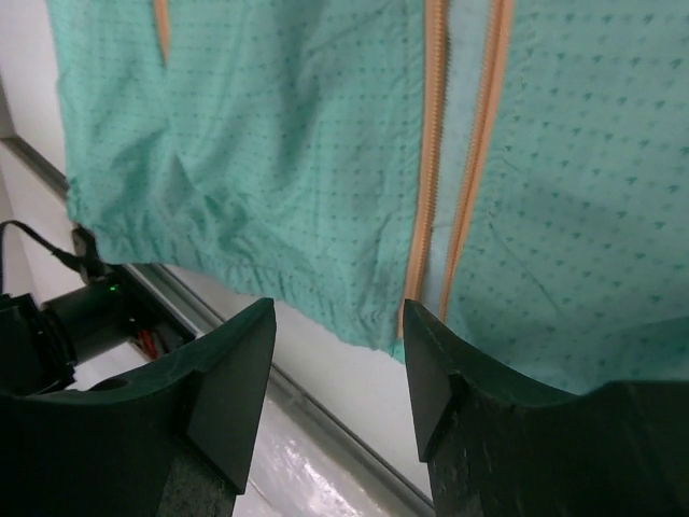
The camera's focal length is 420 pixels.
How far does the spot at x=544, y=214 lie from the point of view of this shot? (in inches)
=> 5.3
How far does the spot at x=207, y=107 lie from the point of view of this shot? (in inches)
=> 7.7
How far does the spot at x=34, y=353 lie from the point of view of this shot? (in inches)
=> 12.3
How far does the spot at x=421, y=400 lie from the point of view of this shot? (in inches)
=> 4.3
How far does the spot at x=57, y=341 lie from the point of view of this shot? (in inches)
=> 13.0
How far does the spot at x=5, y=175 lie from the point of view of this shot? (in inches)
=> 20.6
